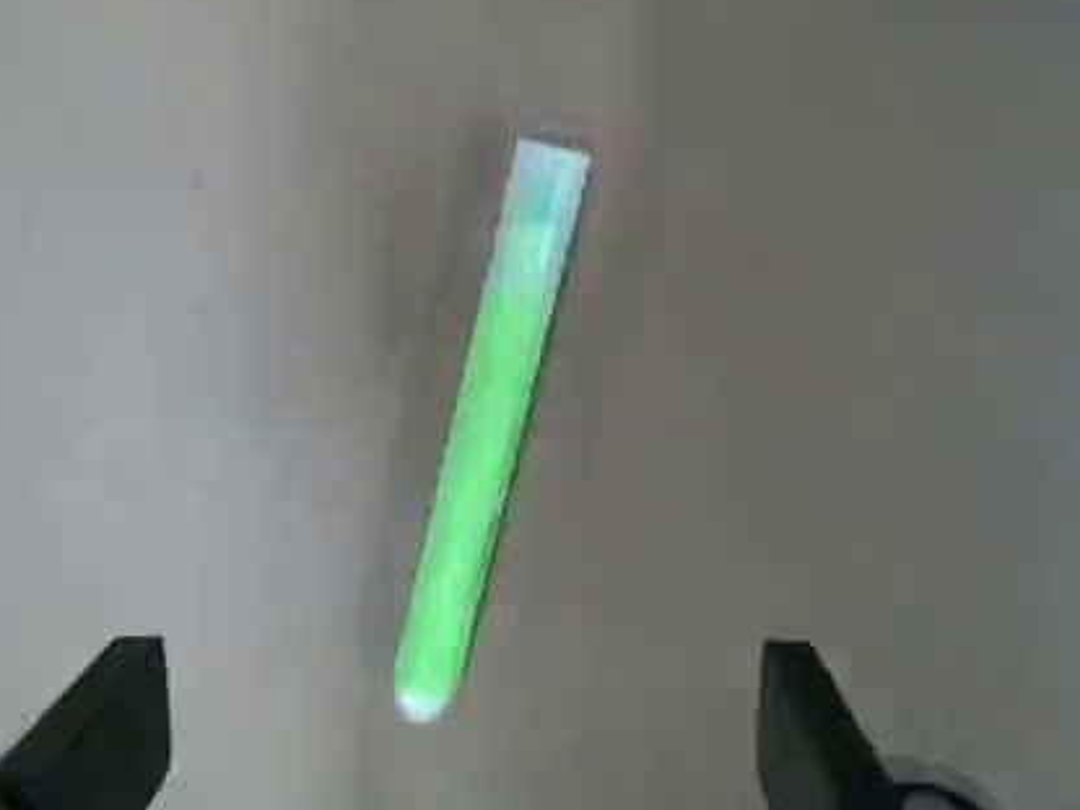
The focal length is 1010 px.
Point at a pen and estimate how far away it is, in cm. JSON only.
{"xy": [484, 429], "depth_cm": 21.6}
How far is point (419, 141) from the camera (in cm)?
21.0
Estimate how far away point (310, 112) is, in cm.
20.9
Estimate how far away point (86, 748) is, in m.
0.12
